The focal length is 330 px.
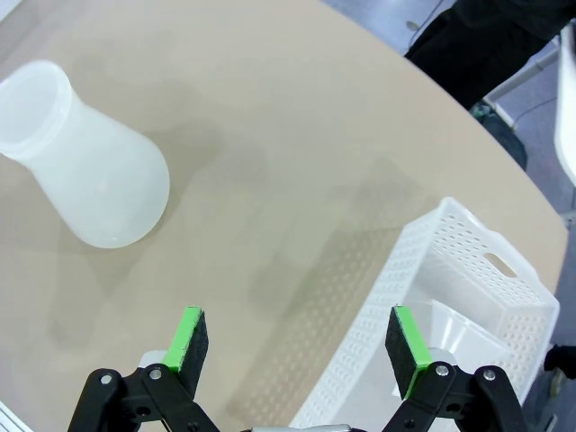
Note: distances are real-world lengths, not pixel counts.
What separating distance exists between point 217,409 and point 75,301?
16.3 centimetres

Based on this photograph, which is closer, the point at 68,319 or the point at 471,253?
the point at 68,319

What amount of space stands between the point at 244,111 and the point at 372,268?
196mm

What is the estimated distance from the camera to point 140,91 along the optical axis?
284 mm

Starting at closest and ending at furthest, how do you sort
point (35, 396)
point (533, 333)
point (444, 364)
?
1. point (444, 364)
2. point (35, 396)
3. point (533, 333)

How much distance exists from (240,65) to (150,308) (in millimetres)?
252

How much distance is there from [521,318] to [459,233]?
0.512ft

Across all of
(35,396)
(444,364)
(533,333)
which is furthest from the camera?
(533,333)

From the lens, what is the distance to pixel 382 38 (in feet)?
4.747

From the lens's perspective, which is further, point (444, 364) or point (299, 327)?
point (299, 327)

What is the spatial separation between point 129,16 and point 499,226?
20.19 inches

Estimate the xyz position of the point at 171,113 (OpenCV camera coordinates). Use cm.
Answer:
(-11.3, -10.2, 28.7)

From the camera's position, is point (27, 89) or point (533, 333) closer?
point (27, 89)

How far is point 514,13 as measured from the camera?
502 mm

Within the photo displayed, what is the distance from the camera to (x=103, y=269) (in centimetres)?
25.6

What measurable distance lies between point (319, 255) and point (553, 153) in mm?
2249

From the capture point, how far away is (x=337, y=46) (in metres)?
0.335

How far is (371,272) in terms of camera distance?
303 mm

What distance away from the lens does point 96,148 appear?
154mm

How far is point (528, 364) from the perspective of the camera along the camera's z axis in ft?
0.849

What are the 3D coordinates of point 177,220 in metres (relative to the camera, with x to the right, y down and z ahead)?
(-0.098, 0.000, 0.275)

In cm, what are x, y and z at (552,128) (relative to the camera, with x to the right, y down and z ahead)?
(184.3, -65.0, 168.4)

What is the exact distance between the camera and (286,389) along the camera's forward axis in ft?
0.890
